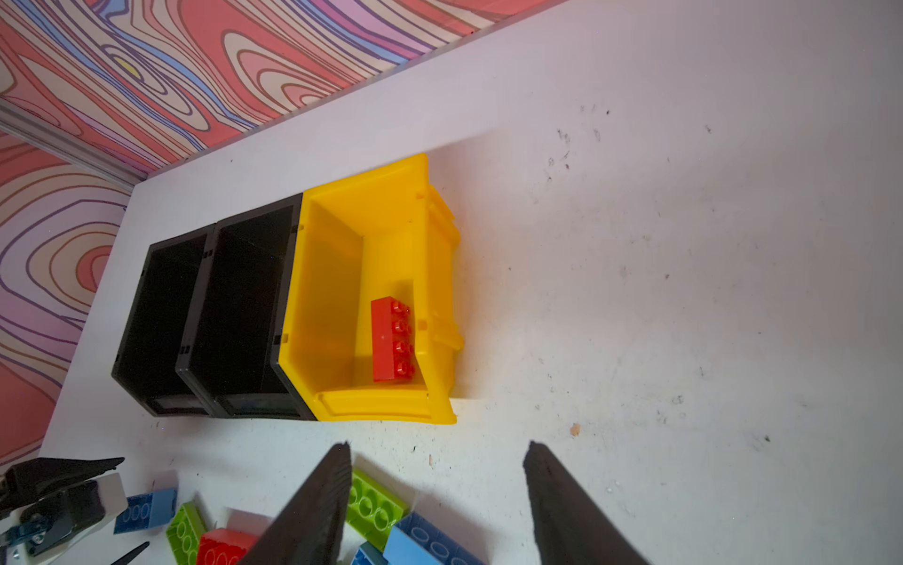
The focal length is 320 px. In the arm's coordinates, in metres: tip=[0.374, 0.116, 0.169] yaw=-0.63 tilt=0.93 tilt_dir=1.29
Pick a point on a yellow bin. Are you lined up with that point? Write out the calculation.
Yellow bin: pixel (331, 274)
Where the gripper would land if it went straight down: (521, 436)
Offset right in the image ≈ -0.149 m
Offset up in the image ≈ 0.126 m
Image right, in the arm's axes = (cos(yaw), sin(yaw)) = (cos(-0.63), sin(-0.63)) = (0.808, -0.589)
Image up, in the arm's axes = (-sin(yaw), cos(yaw)) = (0.589, 0.808)
Move = offset right × image right + offset up × image up = -0.149 × (0.808, -0.589) + 0.126 × (0.589, 0.808) = (-0.046, 0.190) m
Goal = tip + move = (0.374, 0.116) + (-0.046, 0.190) = (0.328, 0.306) m
Length of the move = √((-0.046)² + 0.190²) = 0.195 m
Lined up (within 0.02 m)? 0.195 ≥ 0.02, so no
